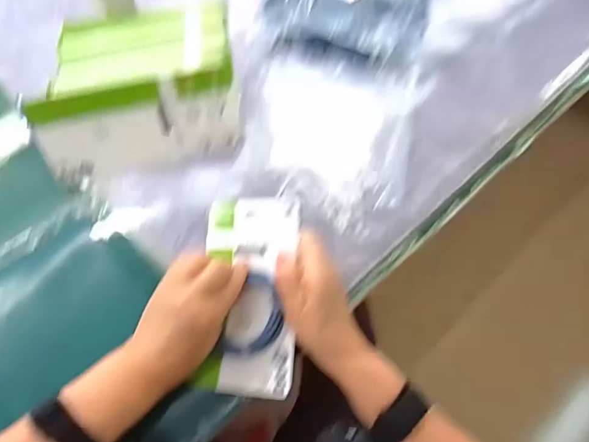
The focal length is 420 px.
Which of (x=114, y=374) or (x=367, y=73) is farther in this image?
(x=367, y=73)

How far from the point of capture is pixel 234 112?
0.513 m

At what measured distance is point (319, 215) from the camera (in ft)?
1.588

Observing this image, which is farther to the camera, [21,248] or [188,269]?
[21,248]

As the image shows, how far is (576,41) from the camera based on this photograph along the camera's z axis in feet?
2.861

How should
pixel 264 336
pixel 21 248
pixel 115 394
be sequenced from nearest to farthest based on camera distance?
pixel 115 394
pixel 264 336
pixel 21 248

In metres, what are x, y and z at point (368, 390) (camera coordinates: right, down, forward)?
(0.064, 0.147, 0.366)

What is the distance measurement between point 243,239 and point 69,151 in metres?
0.222

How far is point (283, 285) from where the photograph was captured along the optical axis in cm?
39.0

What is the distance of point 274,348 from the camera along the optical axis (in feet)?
1.306

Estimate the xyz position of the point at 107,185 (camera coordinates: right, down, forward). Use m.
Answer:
(-0.221, -0.042, 0.503)

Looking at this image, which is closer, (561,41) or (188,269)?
(188,269)

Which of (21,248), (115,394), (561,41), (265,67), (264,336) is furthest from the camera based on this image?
(561,41)

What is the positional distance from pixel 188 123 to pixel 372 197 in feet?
0.752

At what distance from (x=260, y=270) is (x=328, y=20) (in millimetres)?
314

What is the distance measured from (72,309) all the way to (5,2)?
0.494 m

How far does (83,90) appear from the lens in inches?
17.35

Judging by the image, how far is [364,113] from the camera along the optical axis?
556 millimetres

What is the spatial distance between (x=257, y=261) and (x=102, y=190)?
0.222 metres

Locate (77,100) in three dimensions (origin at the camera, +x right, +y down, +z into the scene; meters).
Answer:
(-0.226, -0.126, 0.442)

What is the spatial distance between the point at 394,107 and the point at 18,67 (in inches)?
19.84

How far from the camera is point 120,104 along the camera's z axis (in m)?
0.456

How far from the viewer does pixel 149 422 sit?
1.177ft
